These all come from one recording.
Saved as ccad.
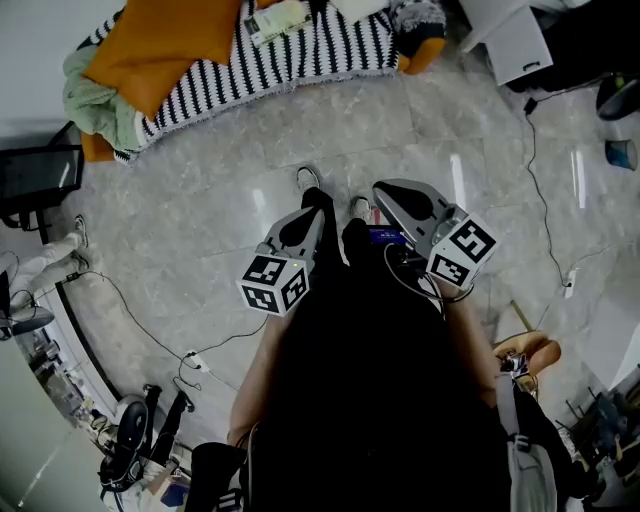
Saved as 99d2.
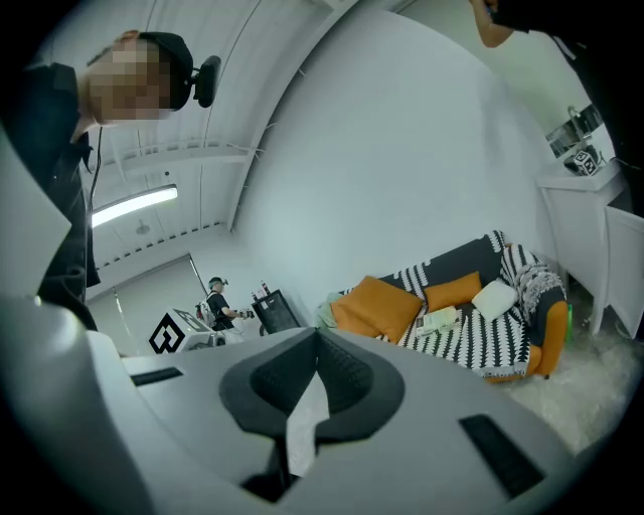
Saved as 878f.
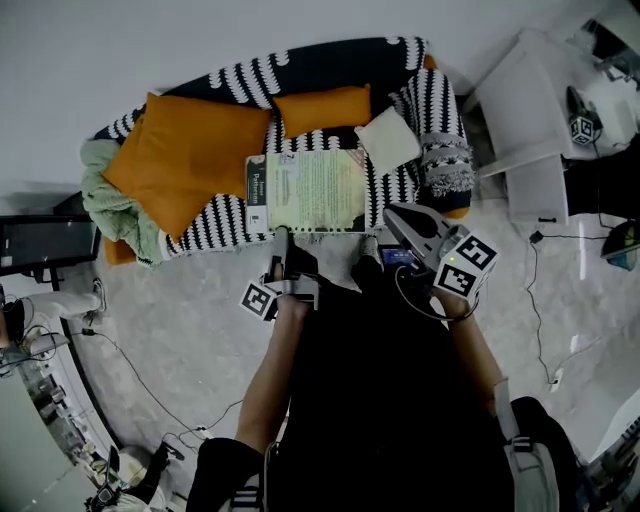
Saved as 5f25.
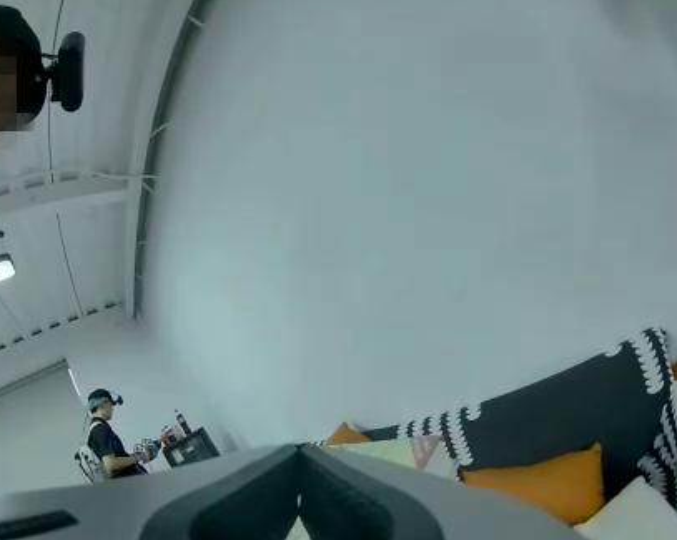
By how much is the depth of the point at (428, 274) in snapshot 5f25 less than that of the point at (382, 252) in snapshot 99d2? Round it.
0.5 metres
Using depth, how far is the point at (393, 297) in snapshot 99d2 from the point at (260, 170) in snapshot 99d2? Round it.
2.3 metres
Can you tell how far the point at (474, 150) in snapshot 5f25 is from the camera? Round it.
0.6 metres
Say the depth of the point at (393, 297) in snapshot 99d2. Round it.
1.0 metres
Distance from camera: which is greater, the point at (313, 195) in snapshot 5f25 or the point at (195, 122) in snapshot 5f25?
The point at (195, 122) in snapshot 5f25
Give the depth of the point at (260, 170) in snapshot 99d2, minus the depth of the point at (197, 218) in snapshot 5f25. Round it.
0.6 metres
